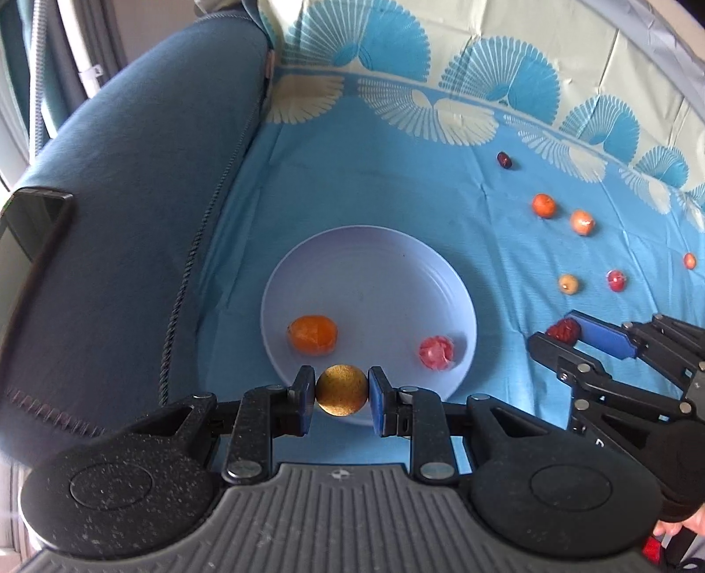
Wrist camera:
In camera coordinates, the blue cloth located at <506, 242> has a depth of 38.3 centimeters.
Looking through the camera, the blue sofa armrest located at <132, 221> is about 20.1 centimeters away.
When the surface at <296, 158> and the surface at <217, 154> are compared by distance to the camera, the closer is the surface at <217, 154>.
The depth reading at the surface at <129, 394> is 17.5 centimeters.
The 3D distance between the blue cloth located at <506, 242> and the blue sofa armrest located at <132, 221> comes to 40.8 centimeters.
